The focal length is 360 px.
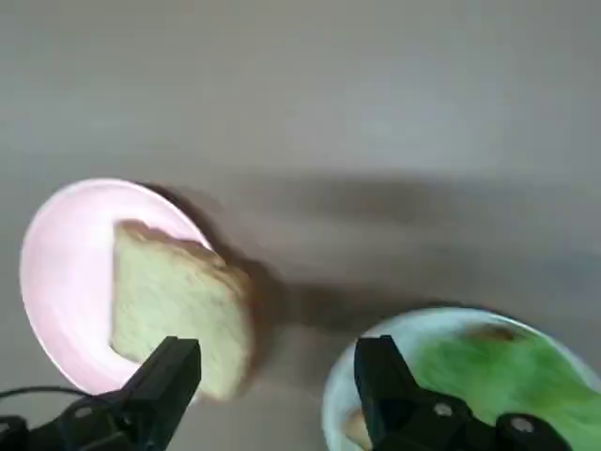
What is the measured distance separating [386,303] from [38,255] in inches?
11.67

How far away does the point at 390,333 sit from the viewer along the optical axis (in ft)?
0.854

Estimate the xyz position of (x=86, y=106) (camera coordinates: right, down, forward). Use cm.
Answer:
(-18.2, -10.3, 30.3)

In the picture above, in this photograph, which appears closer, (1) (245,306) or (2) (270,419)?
(1) (245,306)

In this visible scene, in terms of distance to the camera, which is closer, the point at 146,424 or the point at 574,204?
the point at 146,424

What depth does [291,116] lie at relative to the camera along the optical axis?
10.33 inches

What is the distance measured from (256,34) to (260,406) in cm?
29.7

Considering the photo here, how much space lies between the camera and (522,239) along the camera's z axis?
239mm

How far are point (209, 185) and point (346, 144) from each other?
112 mm

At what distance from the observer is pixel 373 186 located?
0.843 ft

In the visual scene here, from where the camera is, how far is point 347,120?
0.253 metres

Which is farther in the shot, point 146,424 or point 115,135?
point 115,135

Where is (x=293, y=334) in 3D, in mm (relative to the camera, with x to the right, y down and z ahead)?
(-8, 85, 292)

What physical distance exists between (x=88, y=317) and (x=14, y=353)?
0.416 feet

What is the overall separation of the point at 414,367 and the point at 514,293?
0.278ft

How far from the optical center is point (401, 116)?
9.61 inches

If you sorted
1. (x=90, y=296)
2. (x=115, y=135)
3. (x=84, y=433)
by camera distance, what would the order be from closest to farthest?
(x=84, y=433), (x=115, y=135), (x=90, y=296)

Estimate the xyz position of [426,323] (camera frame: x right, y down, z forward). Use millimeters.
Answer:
(87, 66, 254)

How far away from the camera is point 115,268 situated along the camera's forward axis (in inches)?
11.45

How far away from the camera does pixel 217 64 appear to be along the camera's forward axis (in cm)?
26.9

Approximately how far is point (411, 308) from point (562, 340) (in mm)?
100

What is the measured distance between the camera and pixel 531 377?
0.219m

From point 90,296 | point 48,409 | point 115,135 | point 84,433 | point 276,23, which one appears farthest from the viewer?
point 48,409
